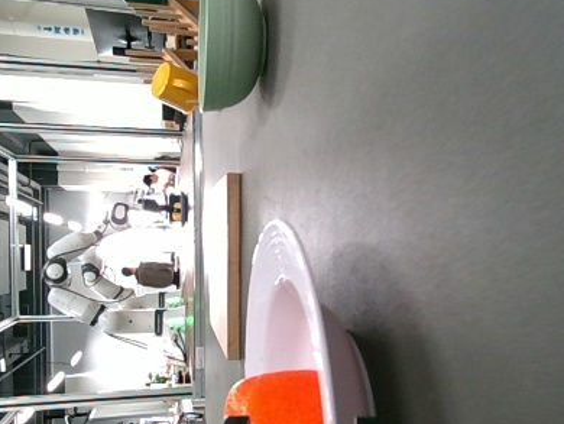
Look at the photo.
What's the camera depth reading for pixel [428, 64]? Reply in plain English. 0.197 metres from the camera.
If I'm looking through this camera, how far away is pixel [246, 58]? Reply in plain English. Approximately 0.515 metres.
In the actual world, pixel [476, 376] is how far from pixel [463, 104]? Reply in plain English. That's roughly 0.083 metres.
